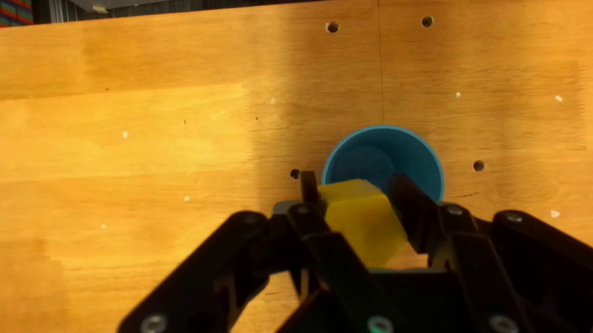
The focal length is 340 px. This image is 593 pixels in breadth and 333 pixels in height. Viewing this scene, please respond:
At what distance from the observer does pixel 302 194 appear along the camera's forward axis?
5.68 inches

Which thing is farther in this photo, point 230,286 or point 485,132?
point 485,132

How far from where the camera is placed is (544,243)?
0.353 ft

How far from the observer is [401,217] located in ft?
0.509

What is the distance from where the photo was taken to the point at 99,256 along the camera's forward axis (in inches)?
12.95

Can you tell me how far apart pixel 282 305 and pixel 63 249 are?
221mm

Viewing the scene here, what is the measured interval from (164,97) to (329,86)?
0.513 ft

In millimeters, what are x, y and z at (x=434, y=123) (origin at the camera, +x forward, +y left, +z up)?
(299, -121, 39)

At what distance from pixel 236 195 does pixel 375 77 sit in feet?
0.546

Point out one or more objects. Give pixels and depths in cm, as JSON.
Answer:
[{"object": "yellow block", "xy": [363, 221], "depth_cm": 14.3}]

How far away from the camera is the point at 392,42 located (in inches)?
11.89

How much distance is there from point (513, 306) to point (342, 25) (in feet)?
0.925

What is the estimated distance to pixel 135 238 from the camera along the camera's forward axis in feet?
1.067

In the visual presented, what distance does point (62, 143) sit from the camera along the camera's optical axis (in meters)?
0.331

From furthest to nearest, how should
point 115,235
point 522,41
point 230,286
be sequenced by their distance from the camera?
point 115,235 → point 522,41 → point 230,286

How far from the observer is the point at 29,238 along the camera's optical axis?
337 millimetres

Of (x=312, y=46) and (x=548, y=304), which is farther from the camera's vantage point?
(x=312, y=46)

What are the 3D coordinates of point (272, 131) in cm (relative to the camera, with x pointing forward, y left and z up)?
(31.1, 2.3, 3.4)
